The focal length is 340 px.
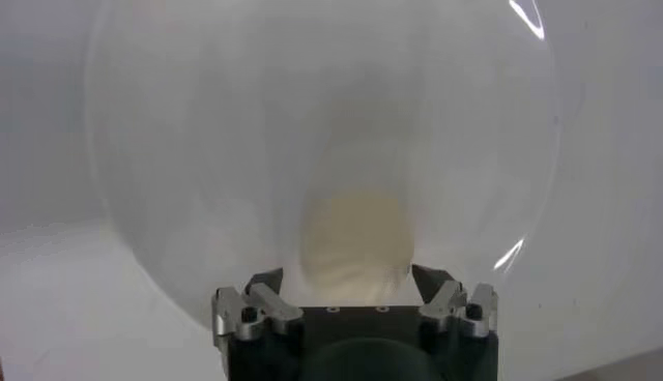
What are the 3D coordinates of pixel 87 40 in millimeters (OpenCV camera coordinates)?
(-138, -87, 189)

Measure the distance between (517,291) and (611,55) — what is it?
0.733ft

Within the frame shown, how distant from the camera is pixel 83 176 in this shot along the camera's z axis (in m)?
0.196

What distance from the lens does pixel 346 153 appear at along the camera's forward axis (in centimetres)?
23.5

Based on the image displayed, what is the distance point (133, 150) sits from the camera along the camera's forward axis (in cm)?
18.7

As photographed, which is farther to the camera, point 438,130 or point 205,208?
point 438,130

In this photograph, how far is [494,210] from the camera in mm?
275

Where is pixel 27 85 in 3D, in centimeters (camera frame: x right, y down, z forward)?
(-16.7, -6.1, 18.4)

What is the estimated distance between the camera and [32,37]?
0.182 meters

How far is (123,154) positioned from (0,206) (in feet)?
0.245

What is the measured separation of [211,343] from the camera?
22.6 centimetres

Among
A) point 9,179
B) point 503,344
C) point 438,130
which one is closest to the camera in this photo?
point 9,179

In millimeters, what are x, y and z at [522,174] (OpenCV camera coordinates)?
(154, -18, 277)

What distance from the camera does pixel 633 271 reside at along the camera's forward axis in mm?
338

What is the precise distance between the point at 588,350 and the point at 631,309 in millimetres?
64

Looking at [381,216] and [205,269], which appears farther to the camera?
[381,216]

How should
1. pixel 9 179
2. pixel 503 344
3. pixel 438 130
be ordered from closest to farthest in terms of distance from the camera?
1. pixel 9 179
2. pixel 438 130
3. pixel 503 344

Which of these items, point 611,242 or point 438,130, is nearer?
point 438,130

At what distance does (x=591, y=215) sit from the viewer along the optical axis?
1.024 ft

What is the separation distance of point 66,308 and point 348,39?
0.240 metres

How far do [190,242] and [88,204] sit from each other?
0.062m

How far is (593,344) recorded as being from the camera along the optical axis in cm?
33.3
